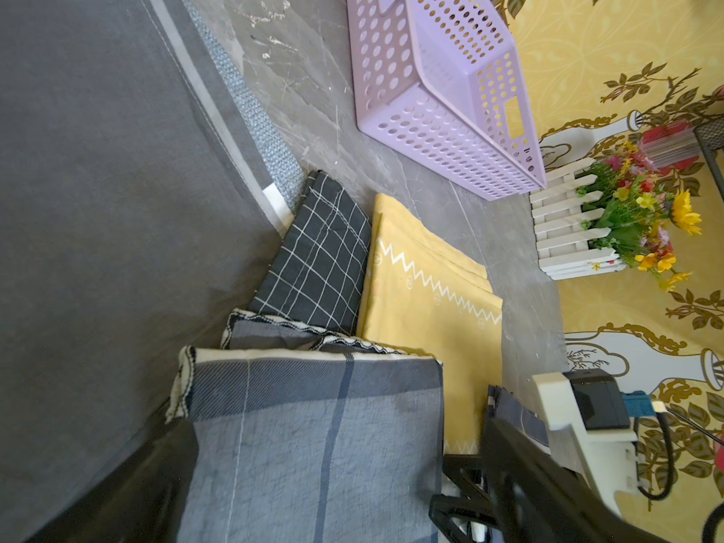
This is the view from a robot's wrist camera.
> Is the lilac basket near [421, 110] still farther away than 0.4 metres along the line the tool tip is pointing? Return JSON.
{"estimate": false}
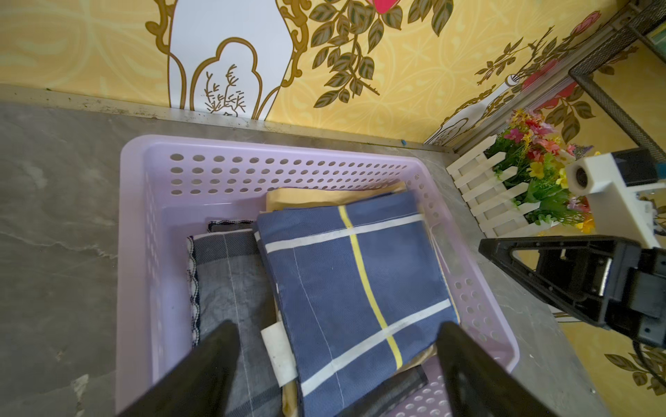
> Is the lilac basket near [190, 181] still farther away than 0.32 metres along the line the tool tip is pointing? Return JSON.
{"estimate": false}
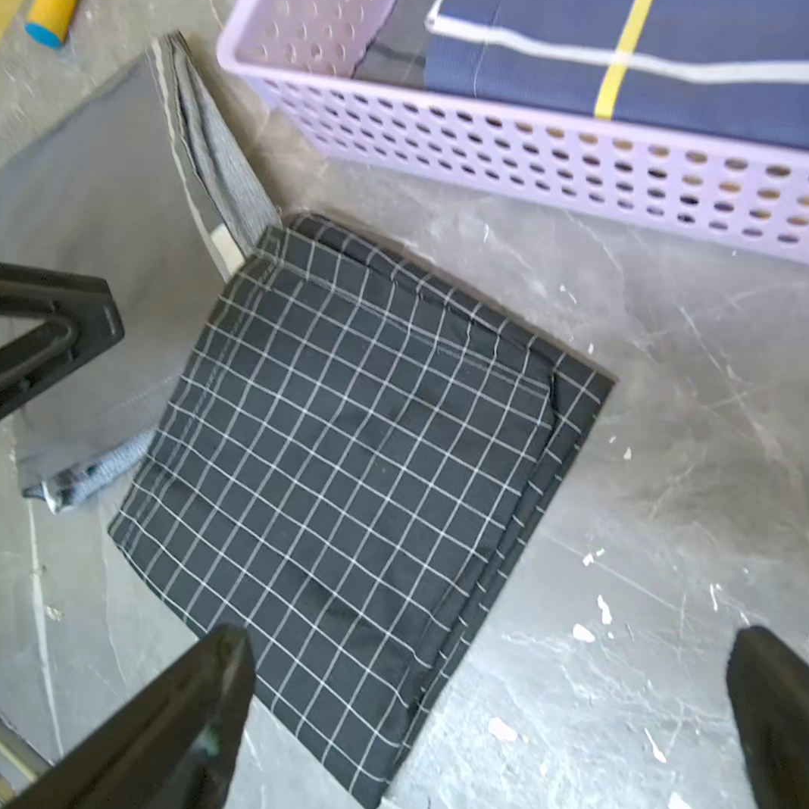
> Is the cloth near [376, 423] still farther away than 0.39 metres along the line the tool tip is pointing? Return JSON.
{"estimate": false}
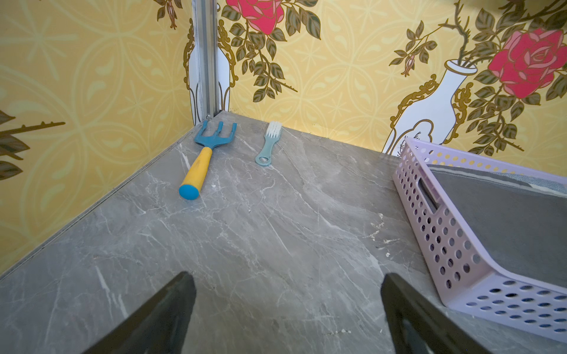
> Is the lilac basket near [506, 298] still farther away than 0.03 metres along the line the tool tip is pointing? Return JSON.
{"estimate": true}
